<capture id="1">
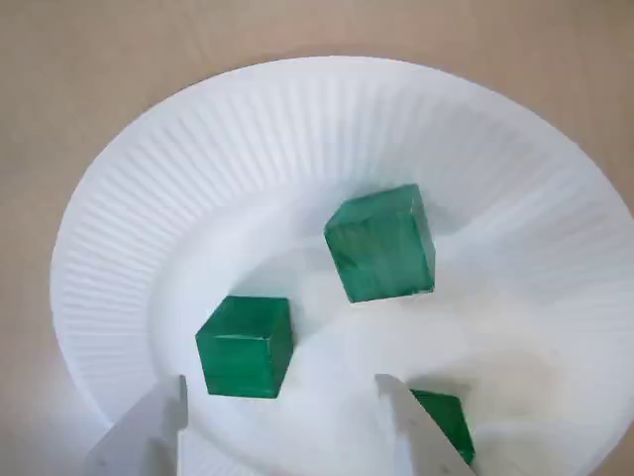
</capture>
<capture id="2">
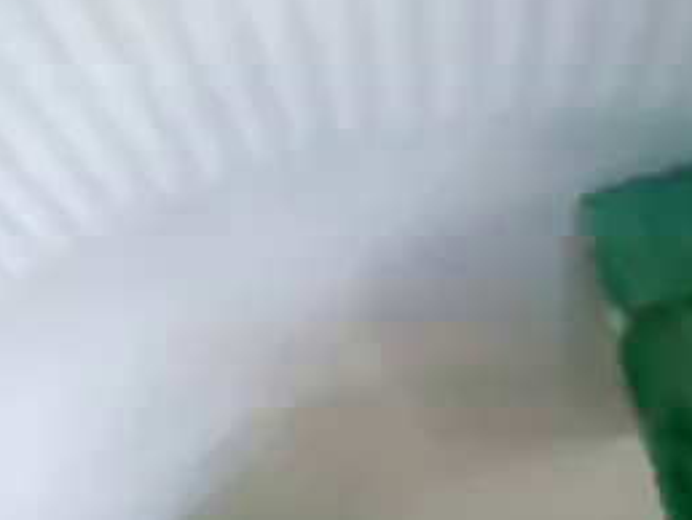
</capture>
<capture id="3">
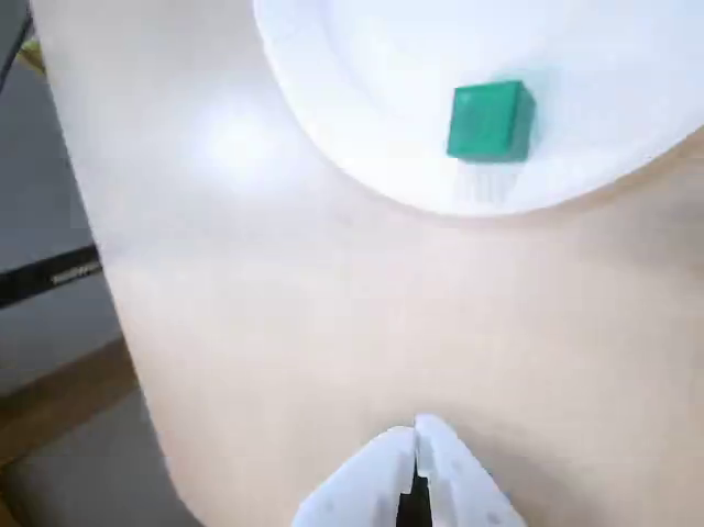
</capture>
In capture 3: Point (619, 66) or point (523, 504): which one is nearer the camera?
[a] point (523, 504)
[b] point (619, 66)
b

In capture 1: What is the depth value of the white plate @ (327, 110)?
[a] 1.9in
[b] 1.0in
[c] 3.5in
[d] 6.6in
c

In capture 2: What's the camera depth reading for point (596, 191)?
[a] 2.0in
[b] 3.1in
b

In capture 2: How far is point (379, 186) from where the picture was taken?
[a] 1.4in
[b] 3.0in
b

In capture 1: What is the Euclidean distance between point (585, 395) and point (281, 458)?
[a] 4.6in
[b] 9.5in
a

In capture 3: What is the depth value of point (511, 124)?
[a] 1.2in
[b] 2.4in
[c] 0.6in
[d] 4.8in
d

